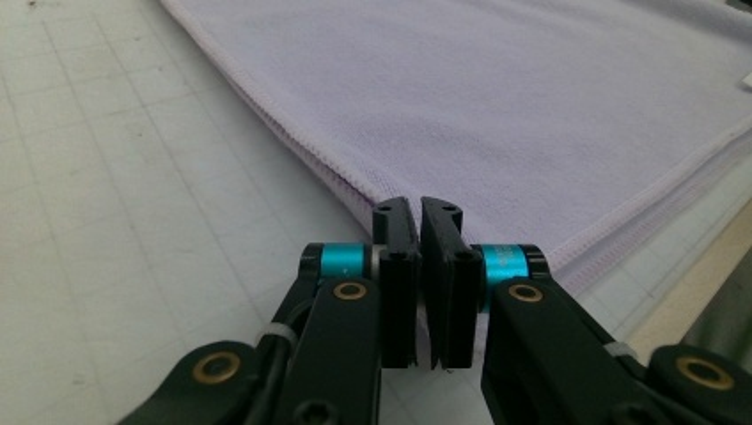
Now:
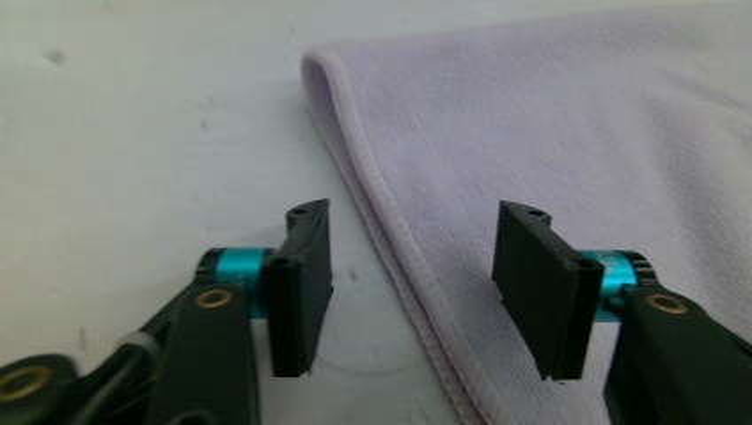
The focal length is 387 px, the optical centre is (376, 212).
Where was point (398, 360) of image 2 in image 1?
out of view
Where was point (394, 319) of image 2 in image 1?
out of view
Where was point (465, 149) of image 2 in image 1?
out of view
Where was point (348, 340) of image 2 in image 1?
out of view
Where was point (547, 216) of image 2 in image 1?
on the gripper
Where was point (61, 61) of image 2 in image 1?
out of view
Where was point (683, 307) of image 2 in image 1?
on the gripper
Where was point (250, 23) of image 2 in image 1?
out of view
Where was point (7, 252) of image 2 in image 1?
out of view
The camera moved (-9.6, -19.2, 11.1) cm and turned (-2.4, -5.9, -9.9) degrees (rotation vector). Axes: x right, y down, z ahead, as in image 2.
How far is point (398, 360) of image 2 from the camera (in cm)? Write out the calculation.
Same point in image 1: out of view, so can't triangulate
Depth ≈ 10.0 cm
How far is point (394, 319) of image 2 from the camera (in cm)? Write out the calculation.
Same point in image 1: out of view, so can't triangulate
Depth ≈ 10.5 cm
